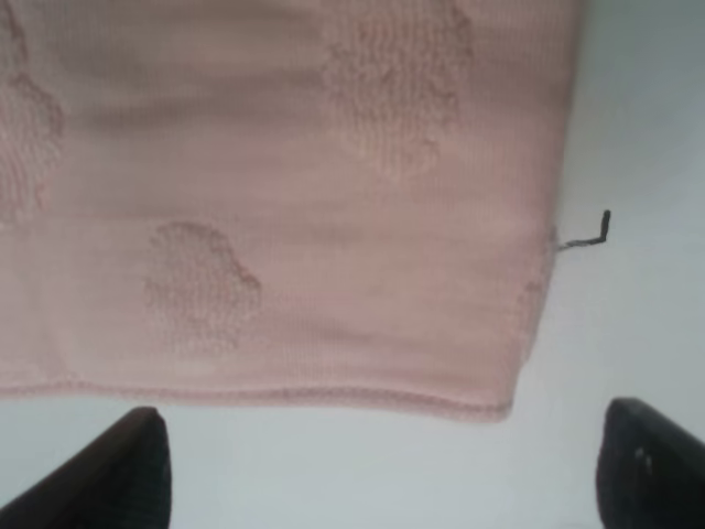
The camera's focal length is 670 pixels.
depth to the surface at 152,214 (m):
0.150
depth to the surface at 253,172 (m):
0.145
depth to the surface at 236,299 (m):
0.158
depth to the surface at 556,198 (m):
0.147
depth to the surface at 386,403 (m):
0.171
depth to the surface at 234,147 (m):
0.143
